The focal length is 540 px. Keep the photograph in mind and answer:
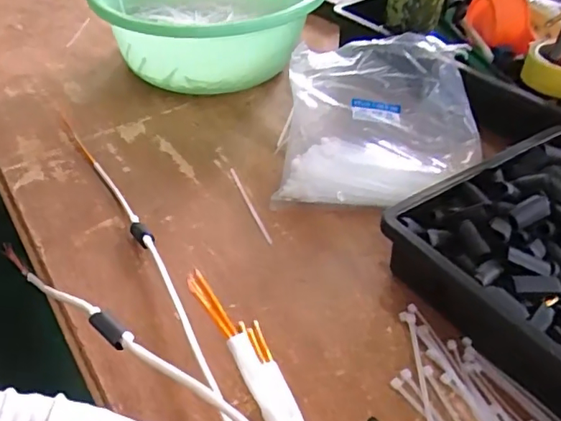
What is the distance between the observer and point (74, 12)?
88.5 centimetres

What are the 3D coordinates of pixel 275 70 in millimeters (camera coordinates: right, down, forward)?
(-8, -184, 705)

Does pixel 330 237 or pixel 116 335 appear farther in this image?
pixel 330 237

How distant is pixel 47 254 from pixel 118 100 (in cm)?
27.4

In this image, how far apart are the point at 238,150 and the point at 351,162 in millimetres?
127

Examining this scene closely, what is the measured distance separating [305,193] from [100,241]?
0.684ft

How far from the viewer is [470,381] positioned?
426 millimetres

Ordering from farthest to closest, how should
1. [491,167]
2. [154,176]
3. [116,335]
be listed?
[154,176], [491,167], [116,335]

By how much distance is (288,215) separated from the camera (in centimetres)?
53.8

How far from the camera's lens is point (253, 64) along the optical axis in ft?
2.16

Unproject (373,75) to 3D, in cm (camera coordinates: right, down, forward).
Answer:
(10.2, -15.3, 62.2)

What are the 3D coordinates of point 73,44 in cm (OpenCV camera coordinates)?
(-31.4, -25.3, 77.2)

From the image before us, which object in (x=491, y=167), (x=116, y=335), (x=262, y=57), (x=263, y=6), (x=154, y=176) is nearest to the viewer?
(x=116, y=335)

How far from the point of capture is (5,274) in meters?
1.44

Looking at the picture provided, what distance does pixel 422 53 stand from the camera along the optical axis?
0.65 meters

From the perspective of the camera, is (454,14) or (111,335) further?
(454,14)

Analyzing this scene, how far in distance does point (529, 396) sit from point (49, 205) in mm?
446

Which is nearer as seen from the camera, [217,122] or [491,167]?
[491,167]

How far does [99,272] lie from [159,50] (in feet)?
0.93

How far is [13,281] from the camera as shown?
4.733ft

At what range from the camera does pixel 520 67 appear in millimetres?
722

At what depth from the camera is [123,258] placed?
0.48 metres

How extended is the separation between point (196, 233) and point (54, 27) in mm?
530
